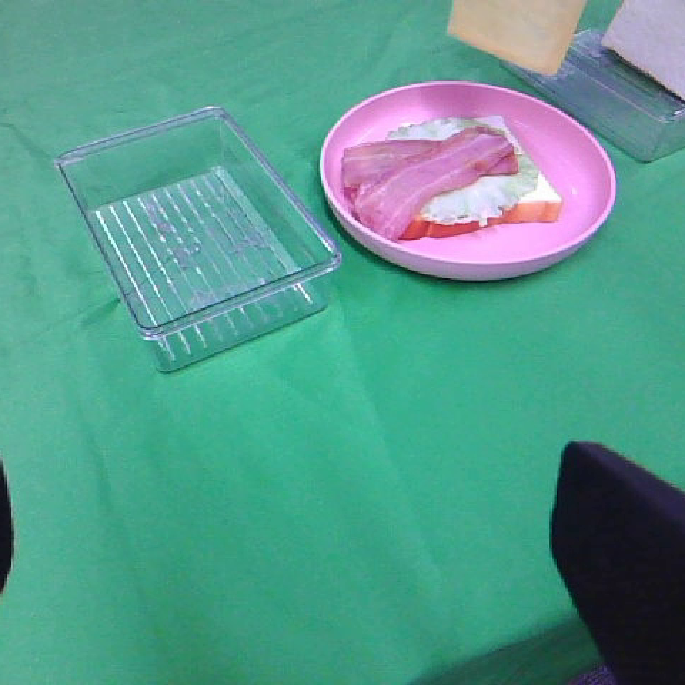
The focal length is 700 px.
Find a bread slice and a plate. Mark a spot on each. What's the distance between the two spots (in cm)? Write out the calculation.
Bread slice: at (671, 39), depth ≈ 60.6 cm
Plate: at (505, 250), depth ≈ 49.5 cm
Offset in the image plane ≈ 25.8 cm
Depth offset = 60.6 − 49.5 = 11.1 cm
Total distance = √(offset in the image plane² + depth offset²) = √(25.8² + 11.1²) = 28.1 cm
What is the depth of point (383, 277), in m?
0.487
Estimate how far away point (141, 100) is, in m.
0.638
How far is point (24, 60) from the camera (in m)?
0.688
